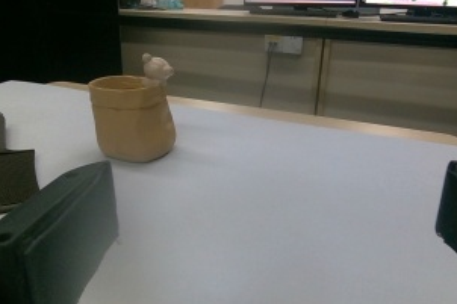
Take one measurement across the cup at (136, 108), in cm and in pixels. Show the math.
Physical span ≈ 7.5 cm
Edge pixels: (93, 110), (169, 108)
Span in pixels = √((169 − 93)² + (110 − 108)²) = 76 px
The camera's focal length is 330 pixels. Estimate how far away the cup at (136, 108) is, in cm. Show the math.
Distance from the camera = focal length × physical span / span in pixels = 330 × 7.5 / 76 = 32.6 cm
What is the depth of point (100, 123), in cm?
33.7
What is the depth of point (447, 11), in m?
1.452
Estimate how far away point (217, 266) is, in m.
0.218
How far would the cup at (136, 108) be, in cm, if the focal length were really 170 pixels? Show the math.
Distance from the camera = focal length × physical span / span in pixels = 170 × 7.5 / 76 = 16.8 cm
